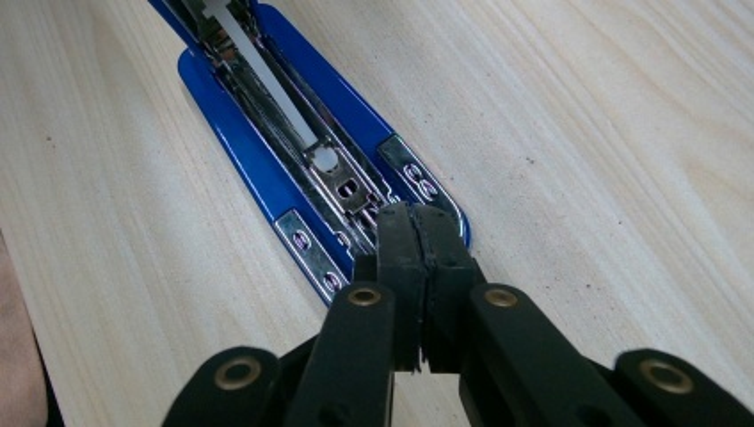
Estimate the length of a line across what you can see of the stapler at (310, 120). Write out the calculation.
Actual span ≈ 5.3 cm
Edge pixels: (238, 171), (355, 90)
Apparent span = √((355 − 238)² + (171 − 90)²) = 142 px
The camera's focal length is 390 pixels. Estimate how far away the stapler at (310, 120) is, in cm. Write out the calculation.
Distance = focal length × actual span / apparent span = 390 × 5.3 / 142 = 14.6 cm
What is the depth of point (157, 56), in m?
0.167
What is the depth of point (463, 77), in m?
0.157
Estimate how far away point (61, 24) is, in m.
0.174
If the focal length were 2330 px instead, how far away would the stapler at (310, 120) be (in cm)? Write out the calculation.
Distance = focal length × actual span / apparent span = 2330 × 5.3 / 142 = 87.0 cm
